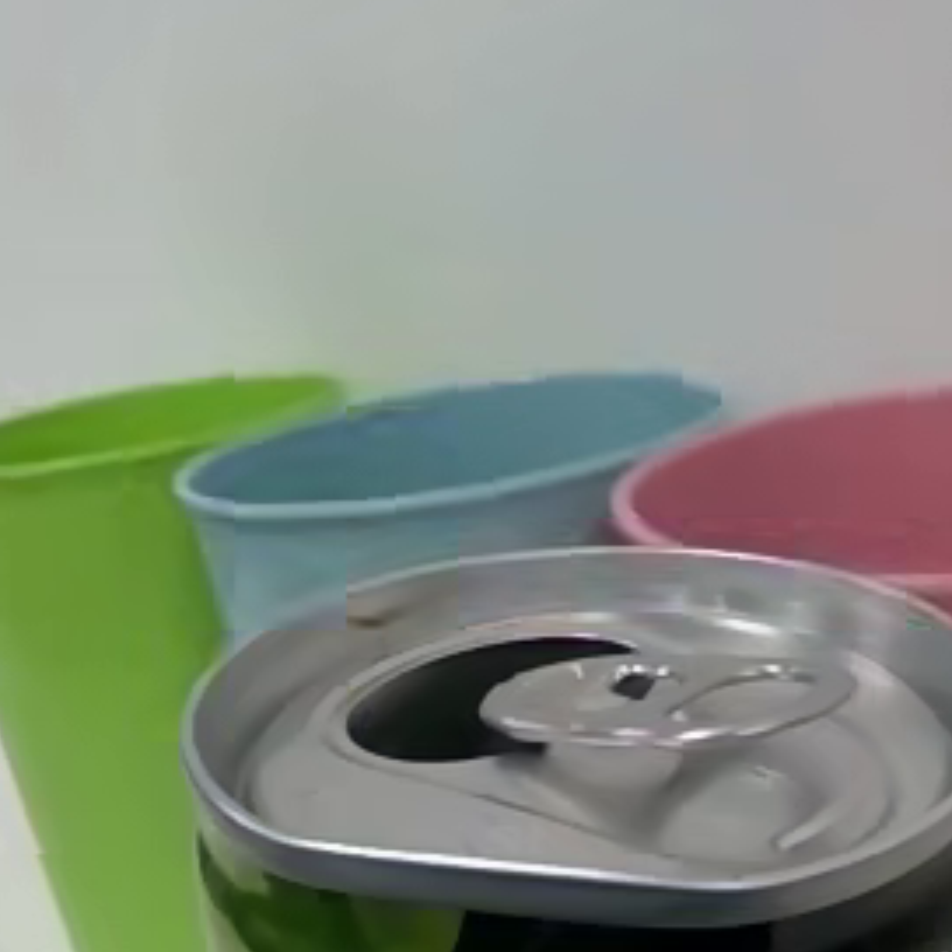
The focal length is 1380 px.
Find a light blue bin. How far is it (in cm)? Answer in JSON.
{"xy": [274, 526], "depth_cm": 34.8}
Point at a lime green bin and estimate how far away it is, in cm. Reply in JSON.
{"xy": [75, 579], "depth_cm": 46.1}
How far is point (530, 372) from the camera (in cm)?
51.5
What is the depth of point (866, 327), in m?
0.424
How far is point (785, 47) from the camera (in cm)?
40.8
